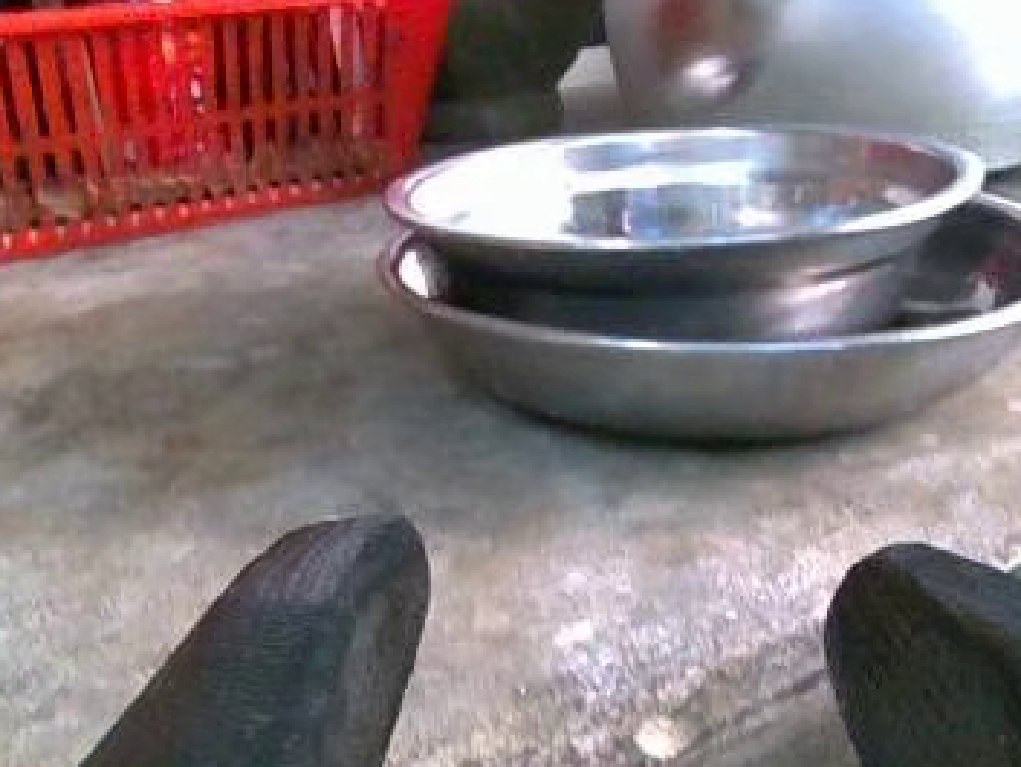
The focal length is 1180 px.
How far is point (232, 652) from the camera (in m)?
0.076
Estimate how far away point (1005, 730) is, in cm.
7.3
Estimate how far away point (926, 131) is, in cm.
43.6
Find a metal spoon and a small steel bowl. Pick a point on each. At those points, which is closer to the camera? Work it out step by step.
Metal spoon: at (718, 15), depth ≈ 42.8 cm
Small steel bowl: at (646, 209), depth ≈ 32.8 cm
Depths: 32.8 < 42.8
Answer: small steel bowl
